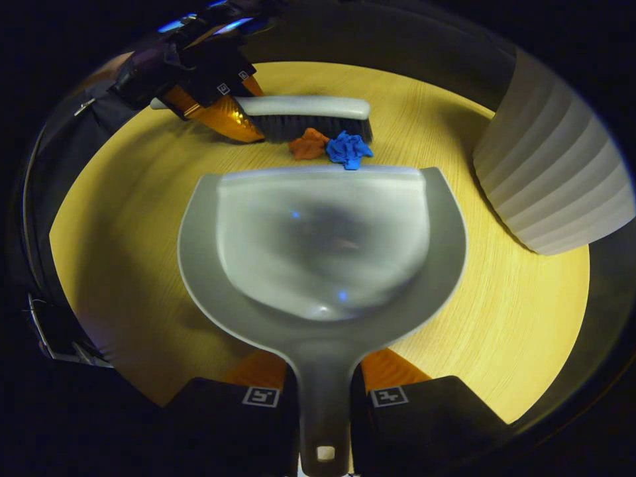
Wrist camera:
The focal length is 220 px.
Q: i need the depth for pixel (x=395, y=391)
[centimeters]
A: Looks like 6.0 centimeters.
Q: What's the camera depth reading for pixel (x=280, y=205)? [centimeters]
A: The depth is 16.6 centimeters.
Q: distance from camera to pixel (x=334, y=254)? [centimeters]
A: 15.1 centimeters, roughly.
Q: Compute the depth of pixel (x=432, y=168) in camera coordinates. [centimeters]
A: 15.1 centimeters from the camera.
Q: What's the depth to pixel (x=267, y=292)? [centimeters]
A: That's 14.5 centimeters.
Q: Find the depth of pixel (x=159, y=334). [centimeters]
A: Roughly 14.3 centimeters.
